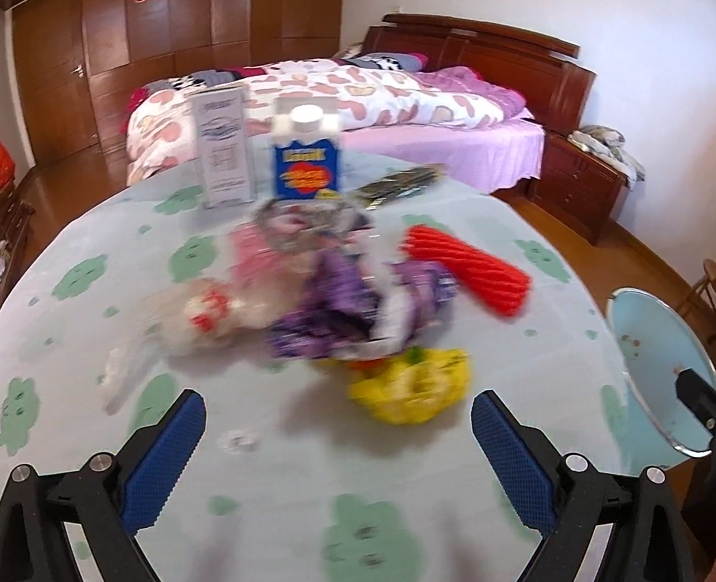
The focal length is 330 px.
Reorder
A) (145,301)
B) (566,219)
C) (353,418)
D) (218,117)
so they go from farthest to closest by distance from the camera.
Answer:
1. (566,219)
2. (218,117)
3. (145,301)
4. (353,418)

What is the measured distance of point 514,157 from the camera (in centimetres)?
149.3

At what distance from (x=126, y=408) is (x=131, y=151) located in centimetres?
107.0

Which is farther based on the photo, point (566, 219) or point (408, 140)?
point (566, 219)

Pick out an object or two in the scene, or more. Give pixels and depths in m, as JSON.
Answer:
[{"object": "red ribbed packet", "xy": [467, 271], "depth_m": 0.252}, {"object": "crumpled purple wrapper", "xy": [338, 308], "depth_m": 0.149}, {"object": "yellow wrapper", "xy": [413, 389], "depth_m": 0.153}, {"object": "white box", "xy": [225, 147], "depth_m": 0.294}, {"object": "blue carton", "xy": [306, 163], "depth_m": 0.330}, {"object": "dark flat packet", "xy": [402, 184], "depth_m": 0.360}]

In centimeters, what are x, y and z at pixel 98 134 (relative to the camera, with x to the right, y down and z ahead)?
(-243.3, -152.8, 217.3)

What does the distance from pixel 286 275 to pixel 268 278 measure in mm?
13

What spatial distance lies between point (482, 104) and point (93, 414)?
5.384ft

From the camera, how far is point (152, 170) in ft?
2.37

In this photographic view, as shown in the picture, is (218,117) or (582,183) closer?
(218,117)

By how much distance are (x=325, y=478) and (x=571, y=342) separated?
0.671ft

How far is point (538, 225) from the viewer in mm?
1632

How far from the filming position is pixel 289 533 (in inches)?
4.87

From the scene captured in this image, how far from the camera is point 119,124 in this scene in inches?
88.36

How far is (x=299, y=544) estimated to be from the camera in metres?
0.12

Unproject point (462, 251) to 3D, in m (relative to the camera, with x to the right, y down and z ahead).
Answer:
(0.084, -0.032, 0.258)

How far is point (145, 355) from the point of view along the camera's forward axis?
191mm

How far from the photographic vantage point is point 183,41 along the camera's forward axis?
2108mm
